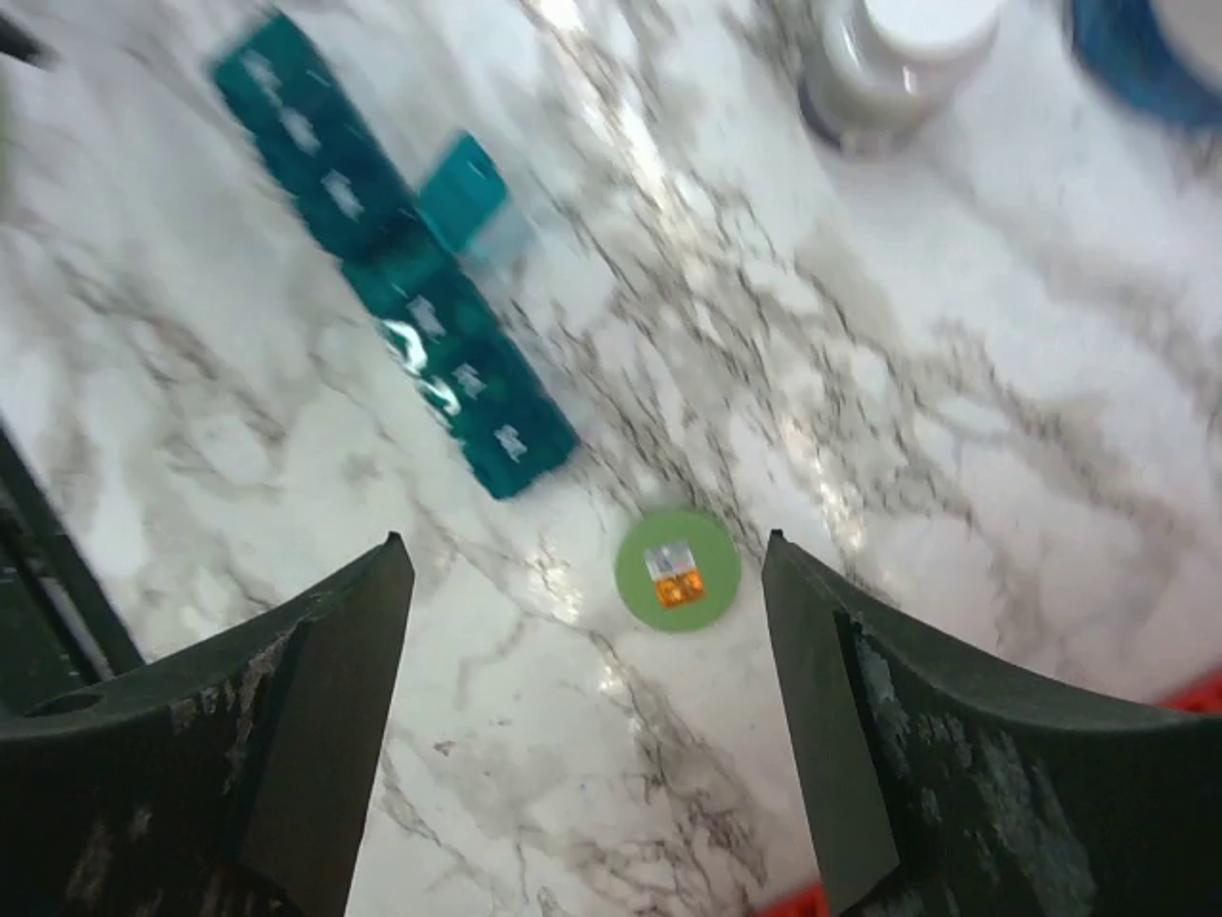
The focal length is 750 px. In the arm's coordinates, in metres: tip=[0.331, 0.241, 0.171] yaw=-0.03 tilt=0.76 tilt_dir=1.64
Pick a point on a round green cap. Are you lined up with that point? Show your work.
Round green cap: pixel (678, 566)
Spot straight below the gripper: (639, 463)
Gap right in the picture ≈ 0.016 m
Gap up in the picture ≈ -0.039 m
Picture right, in the arm's axes = (cos(yaw), sin(yaw)) = (cos(-0.03), sin(-0.03)) = (1.000, -0.030)
Picture up, in the arm's axes = (-sin(yaw), cos(yaw)) = (0.030, 1.000)
Move = gap right × picture right + gap up × picture up = 0.016 × (1.000, -0.030) + (-0.039) × (0.030, 1.000) = (0.015, -0.039) m
Goal = tip + move = (0.331, 0.241) + (0.015, -0.039) = (0.346, 0.202) m
Length of the move = √(0.015² + (-0.039)²) = 0.042 m
Lined up (within 0.02 m)? 0.042 ≥ 0.02, so no
